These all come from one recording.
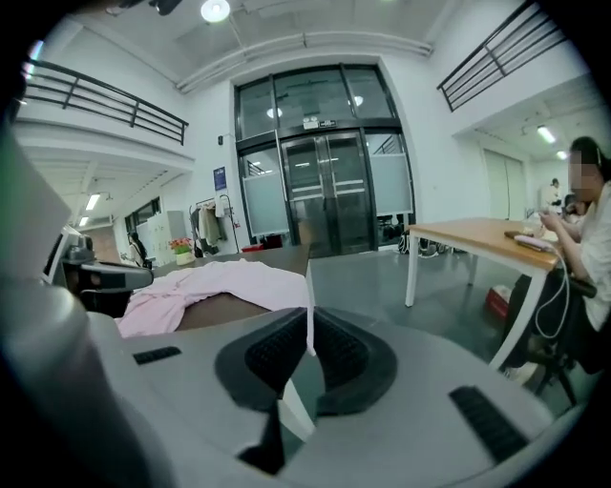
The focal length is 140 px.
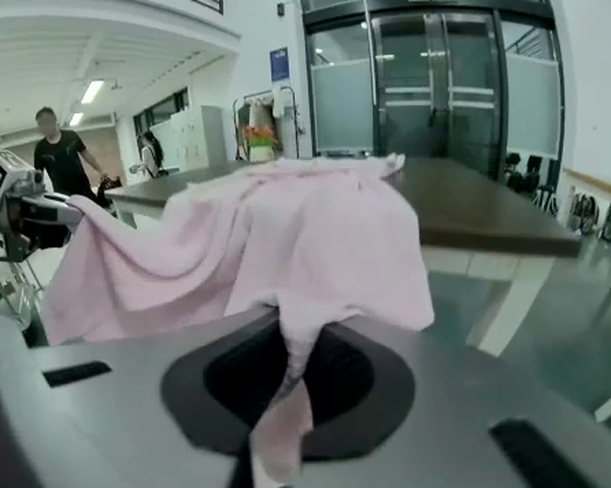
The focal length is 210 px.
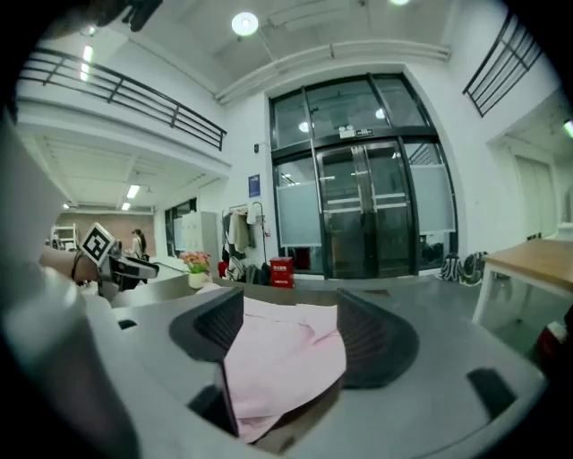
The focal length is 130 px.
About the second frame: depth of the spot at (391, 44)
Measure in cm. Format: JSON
{"answer_cm": 177}
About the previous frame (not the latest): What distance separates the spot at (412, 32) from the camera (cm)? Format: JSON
{"answer_cm": 157}
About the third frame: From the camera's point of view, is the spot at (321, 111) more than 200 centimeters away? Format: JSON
{"answer": true}
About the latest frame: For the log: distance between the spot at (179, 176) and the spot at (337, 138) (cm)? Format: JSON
{"answer_cm": 395}
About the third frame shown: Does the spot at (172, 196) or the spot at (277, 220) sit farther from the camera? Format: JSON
{"answer": "spot at (172, 196)"}
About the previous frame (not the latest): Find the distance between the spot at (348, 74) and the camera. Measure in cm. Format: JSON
{"answer_cm": 221}
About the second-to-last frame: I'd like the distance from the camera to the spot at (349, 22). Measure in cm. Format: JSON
{"answer_cm": 178}
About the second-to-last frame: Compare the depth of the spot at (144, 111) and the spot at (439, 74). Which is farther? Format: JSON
{"answer": "spot at (144, 111)"}
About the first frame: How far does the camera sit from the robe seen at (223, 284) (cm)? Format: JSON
{"answer_cm": 41}
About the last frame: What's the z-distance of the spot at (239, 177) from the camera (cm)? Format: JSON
{"answer_cm": 283}
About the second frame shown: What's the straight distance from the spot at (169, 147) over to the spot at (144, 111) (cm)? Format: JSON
{"answer_cm": 169}
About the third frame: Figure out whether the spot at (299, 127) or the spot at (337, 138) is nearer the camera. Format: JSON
{"answer": "spot at (337, 138)"}
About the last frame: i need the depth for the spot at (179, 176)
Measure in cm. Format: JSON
{"answer_cm": 295}
